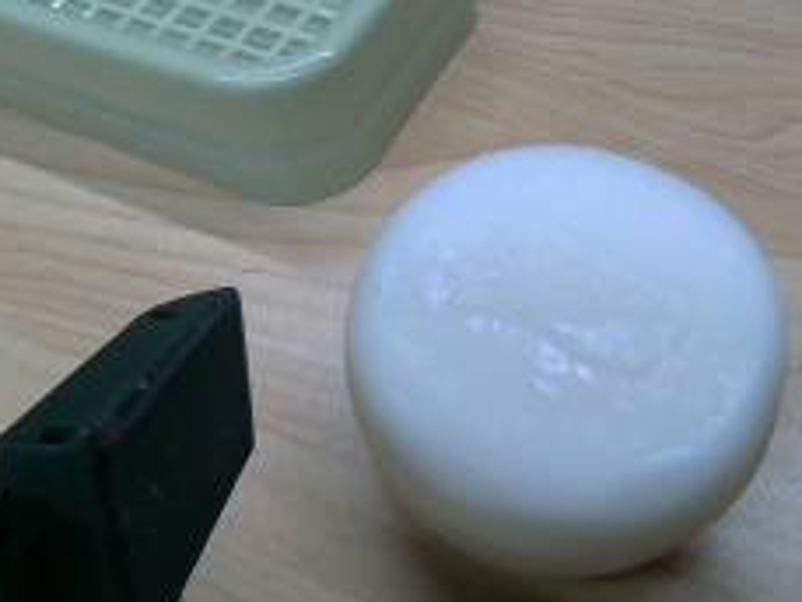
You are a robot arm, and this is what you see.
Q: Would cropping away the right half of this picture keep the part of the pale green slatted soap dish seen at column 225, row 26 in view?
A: yes
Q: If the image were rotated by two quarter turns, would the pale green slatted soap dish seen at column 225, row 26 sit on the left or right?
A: right
